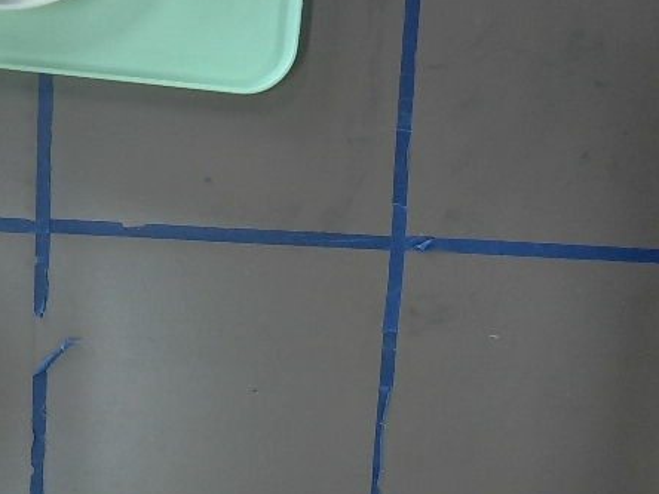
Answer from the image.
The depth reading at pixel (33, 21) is 45 cm.
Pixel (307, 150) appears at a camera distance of 47 cm.
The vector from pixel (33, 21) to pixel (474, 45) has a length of 29 cm.
